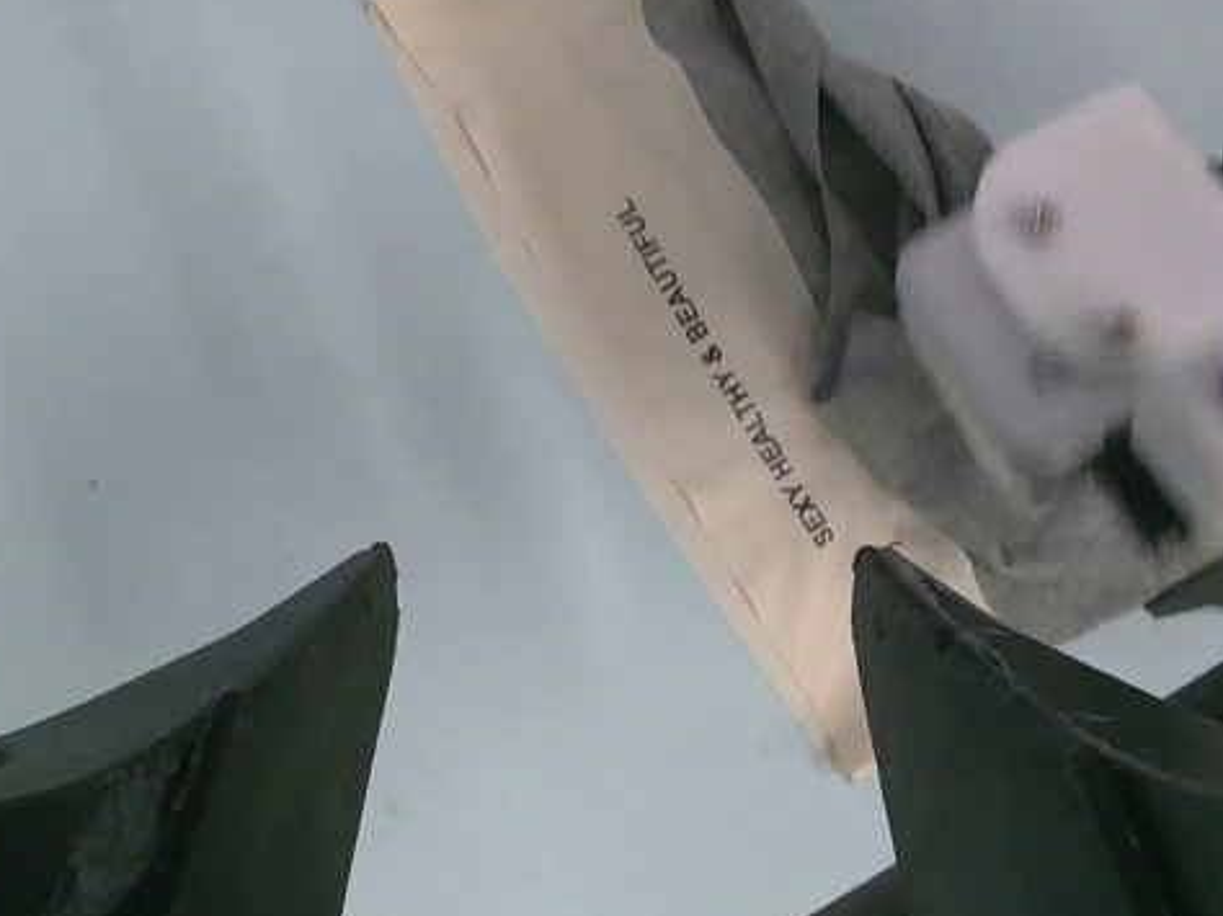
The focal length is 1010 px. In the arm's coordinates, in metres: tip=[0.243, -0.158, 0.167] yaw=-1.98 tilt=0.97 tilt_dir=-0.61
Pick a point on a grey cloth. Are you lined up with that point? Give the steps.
Grey cloth: at (857, 161)
Spot straight below the gripper: (472, 524)
Error right in the image ≈ 0.126 m
Error up in the image ≈ 0.118 m
Image right, in the arm's axes = (cos(yaw), sin(yaw)) = (cos(-1.98), sin(-1.98)) = (-0.398, -0.917)
Image up, in the arm's axes = (-sin(yaw), cos(yaw)) = (0.917, -0.398)
Move = error right × image right + error up × image up = 0.126 × (-0.398, -0.917) + 0.118 × (0.917, -0.398) = (0.058, -0.163) m
New position = tip + move = (0.243, -0.158) + (0.058, -0.163) = (0.301, -0.321) m
Length of the move = √(0.058² + (-0.163)²) = 0.173 m
Lined up (within 0.02 m)? 0.173 ≥ 0.02, so no
